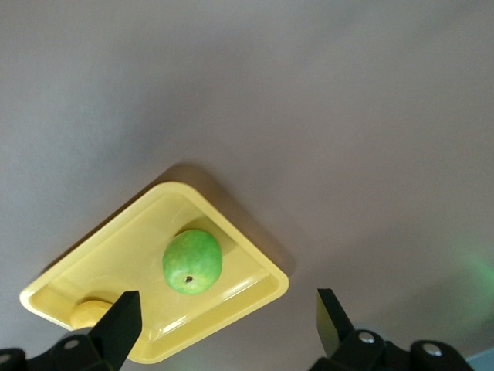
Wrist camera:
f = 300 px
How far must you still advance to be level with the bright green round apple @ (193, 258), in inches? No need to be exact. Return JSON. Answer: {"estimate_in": 8}
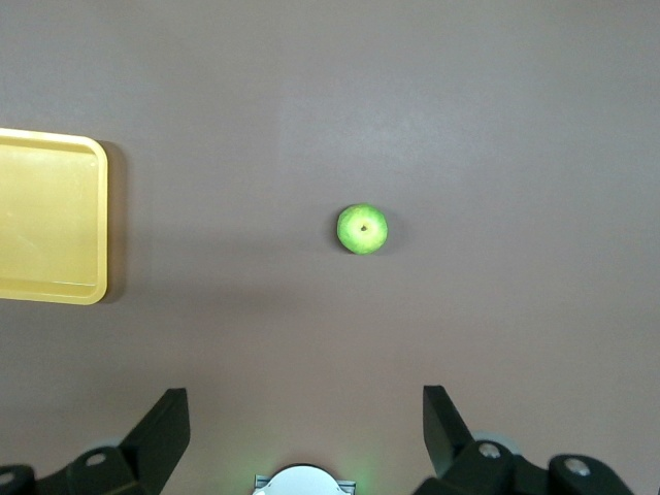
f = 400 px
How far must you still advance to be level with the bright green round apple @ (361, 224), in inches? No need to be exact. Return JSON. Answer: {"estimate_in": 17}
